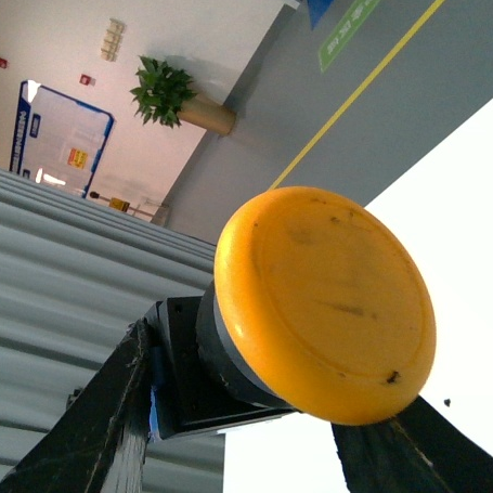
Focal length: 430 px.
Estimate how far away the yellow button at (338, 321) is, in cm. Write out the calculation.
Real span ≈ 3.7 cm
Edge pixels: (245, 205), (406, 406)
Apparent span = √((406 - 245)² + (406 - 205)²) = 258 px
Depth = focal length × real span / apparent span = 430 × 3.7 / 258 = 6.2 cm
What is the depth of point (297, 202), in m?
0.069
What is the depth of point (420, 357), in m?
0.063
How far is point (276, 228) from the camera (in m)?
0.065
